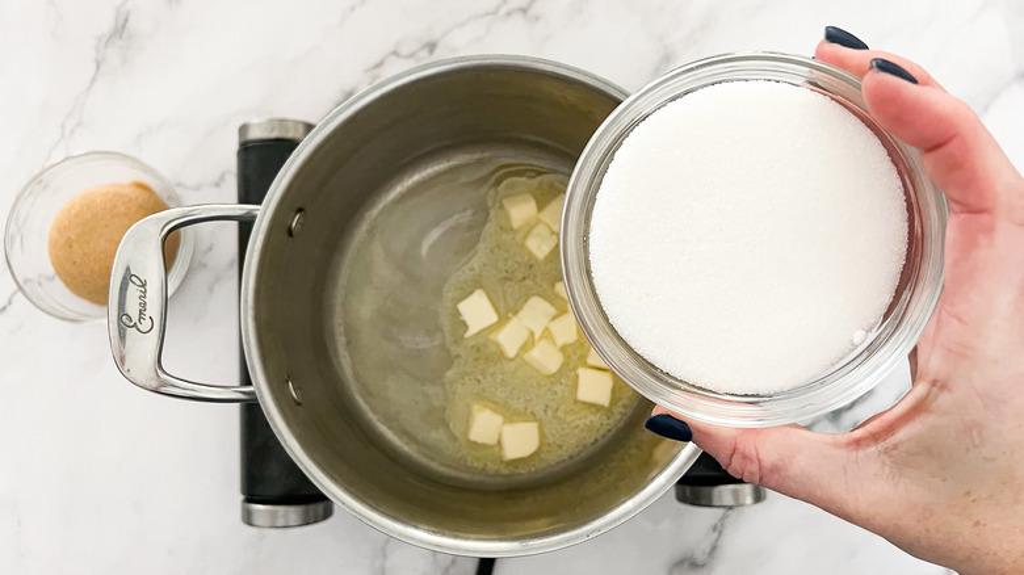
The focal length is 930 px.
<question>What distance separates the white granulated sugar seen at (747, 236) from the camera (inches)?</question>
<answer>11.9in</answer>
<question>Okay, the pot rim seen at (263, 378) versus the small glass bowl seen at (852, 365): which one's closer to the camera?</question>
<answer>the small glass bowl</answer>
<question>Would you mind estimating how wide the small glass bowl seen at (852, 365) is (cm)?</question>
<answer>13.3cm</answer>
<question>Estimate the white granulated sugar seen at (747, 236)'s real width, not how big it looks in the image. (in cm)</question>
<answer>10.7cm</answer>
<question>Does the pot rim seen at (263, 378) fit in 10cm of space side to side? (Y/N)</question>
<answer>N</answer>
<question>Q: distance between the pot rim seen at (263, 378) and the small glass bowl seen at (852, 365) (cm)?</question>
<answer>22.6cm</answer>
